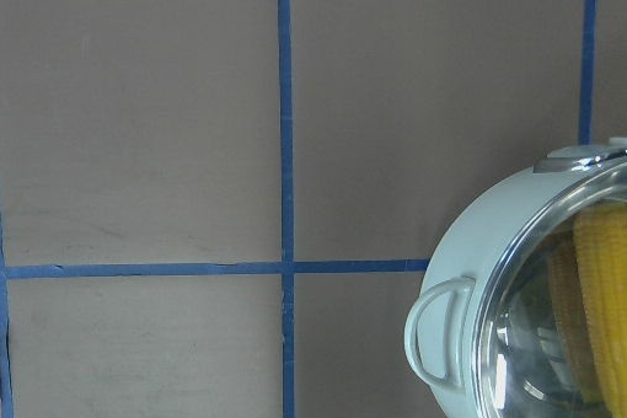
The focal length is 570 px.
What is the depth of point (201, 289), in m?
0.474
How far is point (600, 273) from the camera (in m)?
0.385
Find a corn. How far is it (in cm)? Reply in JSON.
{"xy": [610, 229], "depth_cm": 37.7}
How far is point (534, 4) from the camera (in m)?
0.450
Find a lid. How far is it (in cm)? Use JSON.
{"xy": [561, 346], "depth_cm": 43.4}
